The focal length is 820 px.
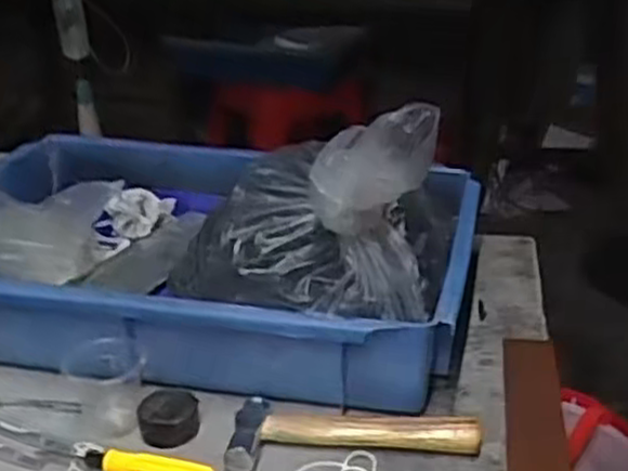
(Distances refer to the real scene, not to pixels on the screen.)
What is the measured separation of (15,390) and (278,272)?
21.7 centimetres

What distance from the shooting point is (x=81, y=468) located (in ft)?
1.679

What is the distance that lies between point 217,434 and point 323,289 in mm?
122

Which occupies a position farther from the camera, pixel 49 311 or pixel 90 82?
pixel 90 82

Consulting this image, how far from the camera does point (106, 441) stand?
53.8 centimetres

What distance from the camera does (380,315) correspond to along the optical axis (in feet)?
1.704

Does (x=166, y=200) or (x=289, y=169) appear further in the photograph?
(x=166, y=200)

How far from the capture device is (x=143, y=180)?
0.844 m

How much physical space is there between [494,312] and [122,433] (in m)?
0.309

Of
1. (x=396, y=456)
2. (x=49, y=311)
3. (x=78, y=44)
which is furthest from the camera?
(x=78, y=44)

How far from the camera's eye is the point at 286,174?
57.3 centimetres

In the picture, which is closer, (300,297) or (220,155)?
(300,297)

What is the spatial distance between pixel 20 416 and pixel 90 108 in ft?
7.205

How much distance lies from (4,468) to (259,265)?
20.2cm

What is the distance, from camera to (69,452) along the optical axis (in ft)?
1.731

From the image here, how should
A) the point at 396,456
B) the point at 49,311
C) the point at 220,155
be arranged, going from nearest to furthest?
the point at 396,456
the point at 49,311
the point at 220,155

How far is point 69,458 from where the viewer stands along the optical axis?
52.0 cm

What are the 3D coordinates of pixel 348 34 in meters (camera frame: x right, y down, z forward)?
(0.097, -0.564, 2.328)

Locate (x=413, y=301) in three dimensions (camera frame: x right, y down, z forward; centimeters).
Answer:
(6.5, 4.3, 53.6)

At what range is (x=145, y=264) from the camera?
2.466 ft

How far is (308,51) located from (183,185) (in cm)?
126.0

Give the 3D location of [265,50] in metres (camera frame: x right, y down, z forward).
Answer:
(-0.118, -0.457, 2.063)

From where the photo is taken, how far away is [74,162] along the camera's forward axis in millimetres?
850
